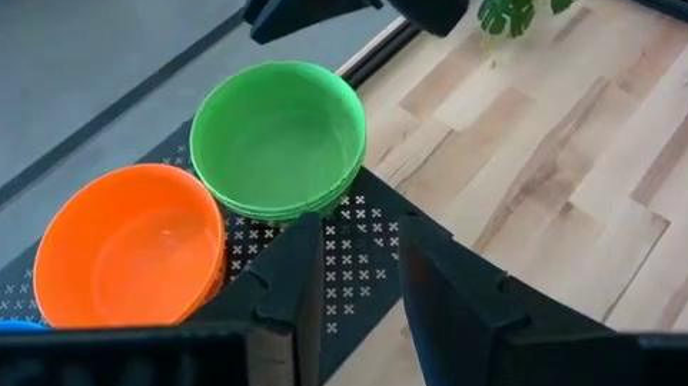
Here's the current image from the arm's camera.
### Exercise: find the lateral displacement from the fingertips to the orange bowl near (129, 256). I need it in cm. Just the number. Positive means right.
-14.9

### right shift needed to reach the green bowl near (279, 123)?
No

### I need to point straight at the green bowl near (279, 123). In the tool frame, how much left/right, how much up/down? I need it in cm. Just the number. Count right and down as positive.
(-4.6, +4.8)

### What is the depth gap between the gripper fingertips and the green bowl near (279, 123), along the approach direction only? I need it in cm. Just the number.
26.0

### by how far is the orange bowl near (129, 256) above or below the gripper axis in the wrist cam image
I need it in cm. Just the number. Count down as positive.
+12.5

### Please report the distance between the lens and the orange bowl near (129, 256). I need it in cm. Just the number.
32.8

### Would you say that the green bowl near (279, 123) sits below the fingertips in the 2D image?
No

